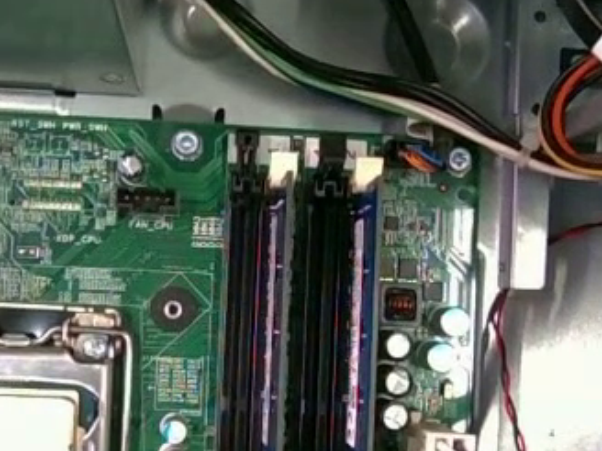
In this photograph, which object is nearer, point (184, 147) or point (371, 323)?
point (371, 323)

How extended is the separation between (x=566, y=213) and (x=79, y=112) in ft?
0.464

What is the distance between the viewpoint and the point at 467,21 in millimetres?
219

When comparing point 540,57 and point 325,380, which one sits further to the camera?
point 540,57

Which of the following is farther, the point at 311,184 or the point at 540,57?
the point at 540,57

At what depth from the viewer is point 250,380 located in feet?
0.602

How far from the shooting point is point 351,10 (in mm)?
215

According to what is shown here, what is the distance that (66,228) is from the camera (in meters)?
0.186

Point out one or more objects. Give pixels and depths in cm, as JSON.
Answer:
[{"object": "green motherboard", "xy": [32, 208], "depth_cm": 18.5}]

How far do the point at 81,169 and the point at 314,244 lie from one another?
6.4 cm

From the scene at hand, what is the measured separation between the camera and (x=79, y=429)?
0.572ft

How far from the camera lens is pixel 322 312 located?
182 millimetres

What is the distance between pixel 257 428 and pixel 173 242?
5.3 cm

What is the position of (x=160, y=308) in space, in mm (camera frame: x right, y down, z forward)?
(-37, 22, 186)

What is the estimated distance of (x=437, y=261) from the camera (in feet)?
0.650

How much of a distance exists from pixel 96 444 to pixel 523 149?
0.131m

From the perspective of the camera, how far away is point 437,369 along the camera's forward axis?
18.7 centimetres

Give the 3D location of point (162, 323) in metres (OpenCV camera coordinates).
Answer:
(-0.036, 0.026, 0.186)
